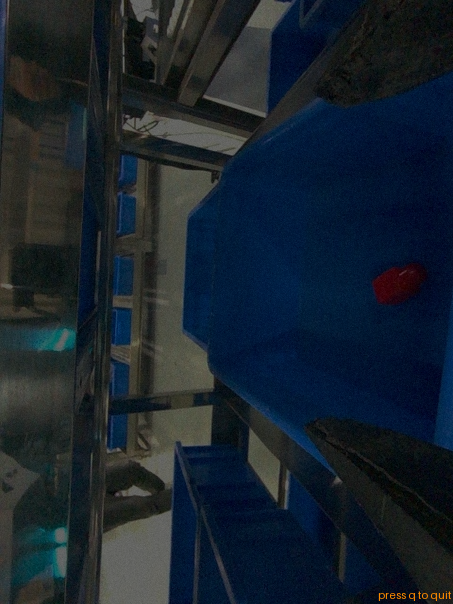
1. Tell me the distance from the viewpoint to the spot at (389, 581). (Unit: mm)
386 millimetres from the camera.
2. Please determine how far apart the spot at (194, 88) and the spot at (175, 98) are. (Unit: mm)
My estimate is 76 millimetres.
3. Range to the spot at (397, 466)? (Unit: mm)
Roughly 72 millimetres.
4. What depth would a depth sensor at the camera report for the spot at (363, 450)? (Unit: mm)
79 millimetres, roughly.
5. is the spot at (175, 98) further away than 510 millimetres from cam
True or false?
true
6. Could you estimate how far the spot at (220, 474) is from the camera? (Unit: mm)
Close to 910 millimetres.
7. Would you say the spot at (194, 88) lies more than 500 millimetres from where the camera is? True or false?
true
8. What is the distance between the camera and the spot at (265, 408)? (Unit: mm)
Estimated at 420 millimetres.
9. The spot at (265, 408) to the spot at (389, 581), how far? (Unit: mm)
~211 millimetres
